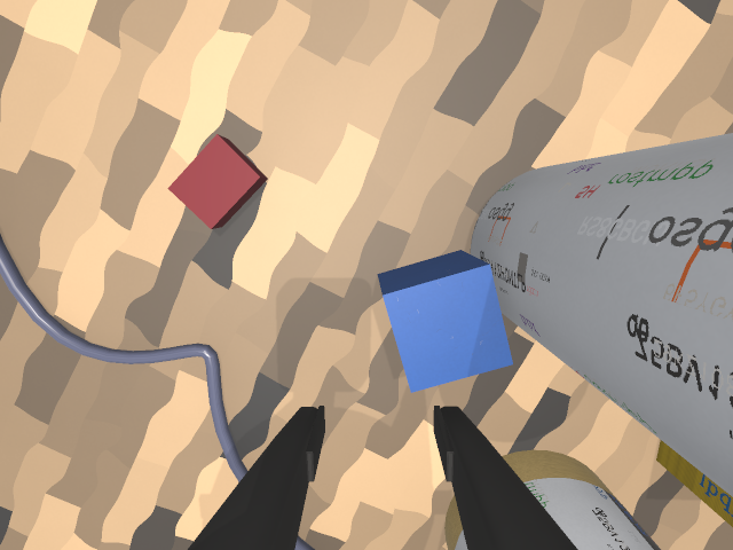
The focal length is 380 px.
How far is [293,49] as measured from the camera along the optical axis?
0.388 ft

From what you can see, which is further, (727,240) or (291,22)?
(291,22)

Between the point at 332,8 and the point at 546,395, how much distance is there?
15.1cm

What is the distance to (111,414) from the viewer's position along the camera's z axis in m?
0.141

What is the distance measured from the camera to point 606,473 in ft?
0.490

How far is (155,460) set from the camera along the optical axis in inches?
5.70

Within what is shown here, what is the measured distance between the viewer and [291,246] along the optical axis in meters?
0.130

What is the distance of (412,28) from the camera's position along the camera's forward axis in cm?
11.7

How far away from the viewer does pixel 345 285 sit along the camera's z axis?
13.3 centimetres

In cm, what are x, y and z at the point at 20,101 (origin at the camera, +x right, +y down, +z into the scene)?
(-10.9, -5.5, 12.0)

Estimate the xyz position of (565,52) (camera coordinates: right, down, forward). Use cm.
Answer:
(6.2, -7.0, 12.0)

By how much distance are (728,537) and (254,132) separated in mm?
243

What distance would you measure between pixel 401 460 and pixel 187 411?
0.272 feet

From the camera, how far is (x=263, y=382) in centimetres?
13.9

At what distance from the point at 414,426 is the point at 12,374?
14.8 cm

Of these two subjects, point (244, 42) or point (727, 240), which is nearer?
point (727, 240)

